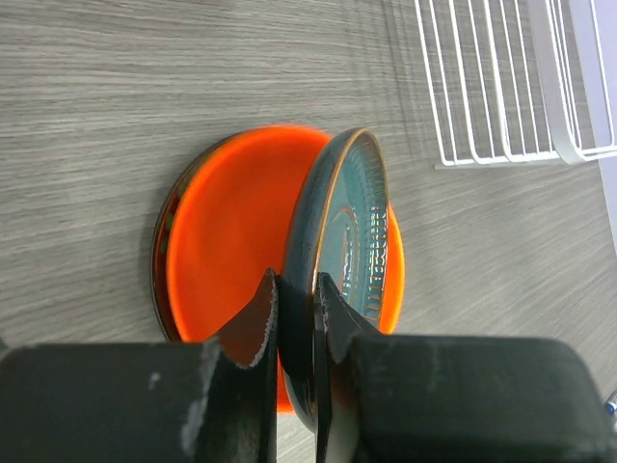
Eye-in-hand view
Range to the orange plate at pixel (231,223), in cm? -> around 19.5 cm
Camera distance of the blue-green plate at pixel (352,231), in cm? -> around 21.1 cm
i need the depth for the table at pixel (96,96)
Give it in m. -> around 0.183 m
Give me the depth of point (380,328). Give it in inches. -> around 9.1 in
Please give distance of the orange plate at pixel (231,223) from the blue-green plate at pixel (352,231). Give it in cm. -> around 6.6 cm
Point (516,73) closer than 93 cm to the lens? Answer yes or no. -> yes
